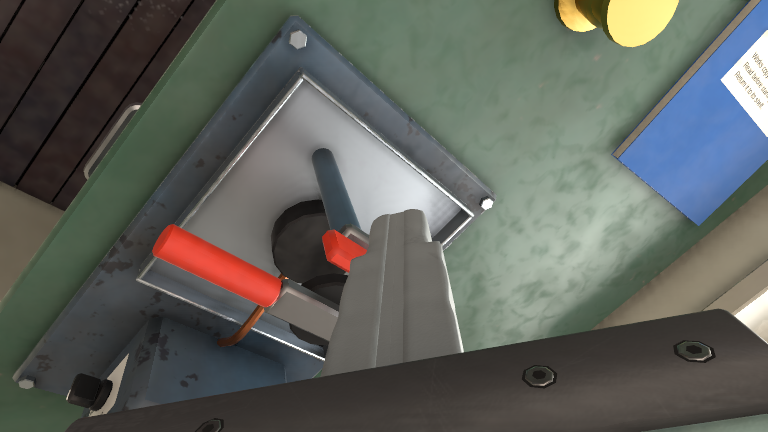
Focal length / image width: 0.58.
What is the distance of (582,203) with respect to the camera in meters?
0.589

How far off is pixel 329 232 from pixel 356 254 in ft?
0.076

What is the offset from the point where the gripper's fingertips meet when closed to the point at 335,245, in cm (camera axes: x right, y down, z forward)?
(-3.9, 0.9, 10.4)

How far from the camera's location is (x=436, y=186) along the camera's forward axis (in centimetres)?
47.1

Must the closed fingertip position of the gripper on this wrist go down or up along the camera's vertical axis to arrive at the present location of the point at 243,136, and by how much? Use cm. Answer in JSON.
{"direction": "up", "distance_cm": 8.3}

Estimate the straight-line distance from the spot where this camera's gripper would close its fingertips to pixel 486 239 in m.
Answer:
0.414

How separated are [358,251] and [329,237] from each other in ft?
0.075

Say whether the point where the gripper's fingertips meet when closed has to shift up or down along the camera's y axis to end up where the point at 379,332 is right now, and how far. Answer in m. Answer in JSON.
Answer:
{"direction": "down", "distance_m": 0.017}

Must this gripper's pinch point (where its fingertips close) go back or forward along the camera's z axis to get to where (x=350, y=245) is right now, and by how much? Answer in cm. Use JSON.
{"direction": "forward", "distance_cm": 11.9}

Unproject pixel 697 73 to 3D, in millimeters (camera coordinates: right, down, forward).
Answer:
(351, -160, 511)

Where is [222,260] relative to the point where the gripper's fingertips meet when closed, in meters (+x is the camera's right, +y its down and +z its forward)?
(-0.120, 0.021, 0.131)

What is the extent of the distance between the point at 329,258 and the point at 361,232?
0.041 m

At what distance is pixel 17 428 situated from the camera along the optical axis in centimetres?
55.3

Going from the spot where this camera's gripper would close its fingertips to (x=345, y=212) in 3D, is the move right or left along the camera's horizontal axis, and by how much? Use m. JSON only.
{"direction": "left", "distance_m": 0.037}

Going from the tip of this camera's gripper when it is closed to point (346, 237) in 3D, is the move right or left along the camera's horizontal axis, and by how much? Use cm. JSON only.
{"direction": "left", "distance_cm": 3.3}

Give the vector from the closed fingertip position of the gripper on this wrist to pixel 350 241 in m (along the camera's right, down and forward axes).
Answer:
(-0.031, 0.008, 0.125)

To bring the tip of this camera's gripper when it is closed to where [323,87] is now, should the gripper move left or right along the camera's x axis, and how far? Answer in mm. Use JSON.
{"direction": "left", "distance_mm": 61}

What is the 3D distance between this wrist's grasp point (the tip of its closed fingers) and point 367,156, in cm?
28.2

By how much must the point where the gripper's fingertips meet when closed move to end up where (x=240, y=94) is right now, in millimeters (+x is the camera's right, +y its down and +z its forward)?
(-134, -116, 215)

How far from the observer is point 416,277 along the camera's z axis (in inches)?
4.86
